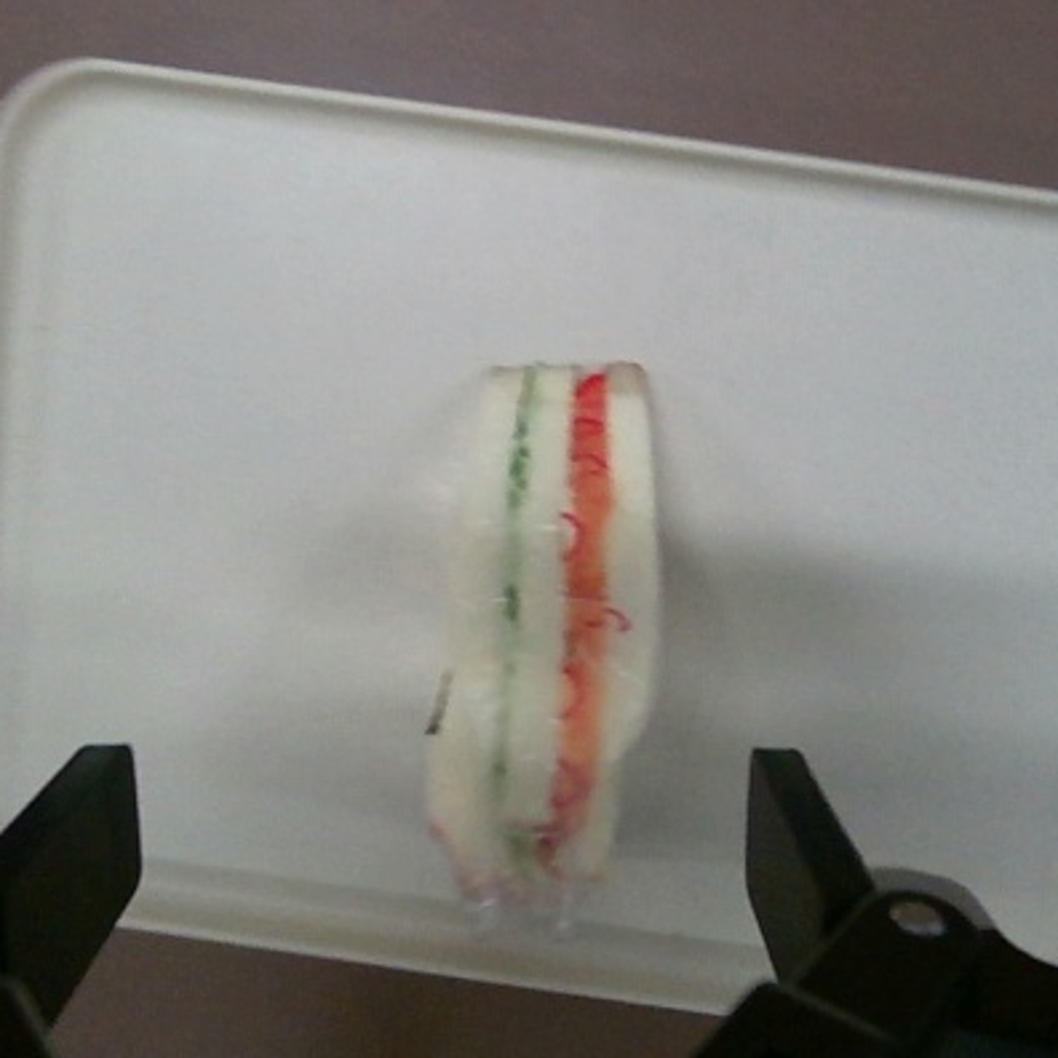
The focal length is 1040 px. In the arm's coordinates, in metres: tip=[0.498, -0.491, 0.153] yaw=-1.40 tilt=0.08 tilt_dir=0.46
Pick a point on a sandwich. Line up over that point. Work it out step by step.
Sandwich: at (551, 631)
Where the gripper would land: (488, 597)
Gap right in the image ≈ 0.016 m
Gap up in the image ≈ -0.009 m
Image right, in the arm's axes = (cos(yaw), sin(yaw)) = (cos(-1.40), sin(-1.40)) = (0.170, -0.985)
Image up, in the arm's axes = (-sin(yaw), cos(yaw)) = (0.985, 0.170)
Move = gap right × image right + gap up × image up = 0.016 × (0.170, -0.985) + (-0.009) × (0.985, 0.170) = (-0.006, -0.017) m
Target = tip + move = (0.498, -0.491) + (-0.006, -0.017) = (0.492, -0.508) m
Length of the move = √((-0.006)² + (-0.017)²) = 0.018 m
Lined up to begin with (within 0.02 m)? 0.018 < 0.02, so yes
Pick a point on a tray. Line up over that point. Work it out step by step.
Tray: at (201, 364)
Where the gripper would land: (488, 597)
Gap right in the image ≈ -0.089 m
Gap up in the image ≈ 0.059 m
Image right, in the arm's axes = (cos(yaw), sin(yaw)) = (cos(-1.40), sin(-1.40)) = (0.170, -0.985)
Image up, in the arm's axes = (-sin(yaw), cos(yaw)) = (0.985, 0.170)
Move = gap right × image right + gap up × image up = -0.089 × (0.170, -0.985) + 0.059 × (0.985, 0.170) = (0.043, 0.098) m
Target = tip + move = (0.498, -0.491) + (0.043, 0.098) = (0.541, -0.393) m
Length of the move = √(0.043² + 0.098²) = 0.107 m
Lined up to begin with (within 0.02 m)? 0.107 ≥ 0.02, so no
